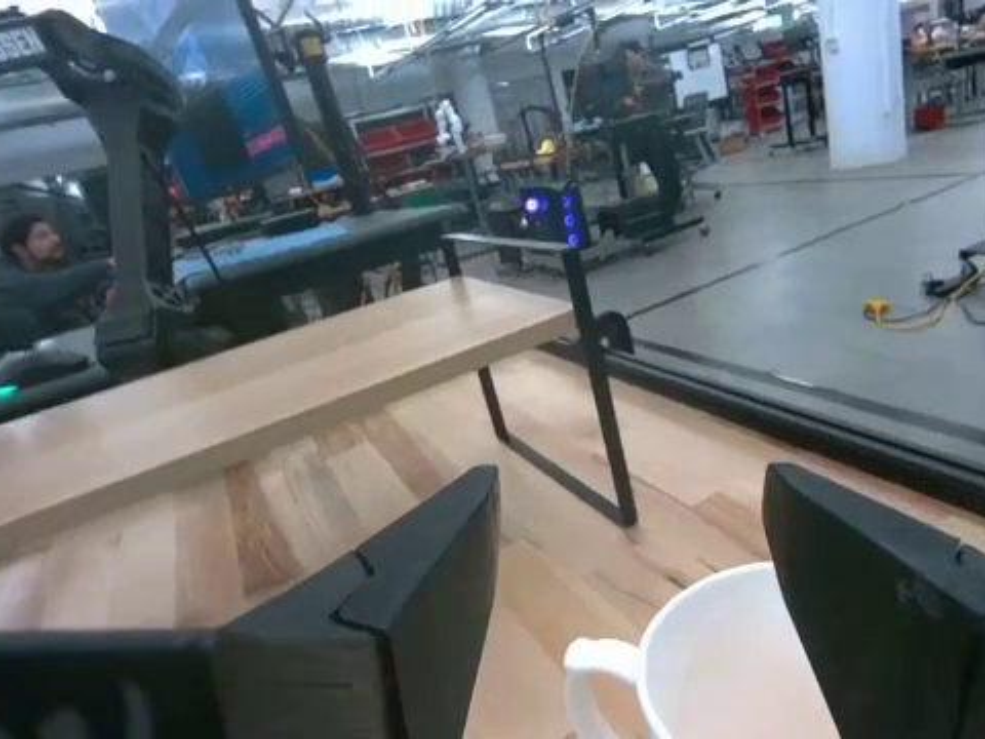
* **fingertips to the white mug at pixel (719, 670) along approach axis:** 8cm
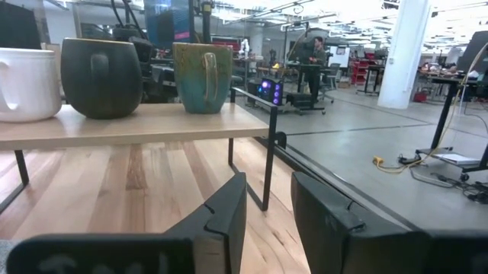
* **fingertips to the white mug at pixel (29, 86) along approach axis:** 21cm
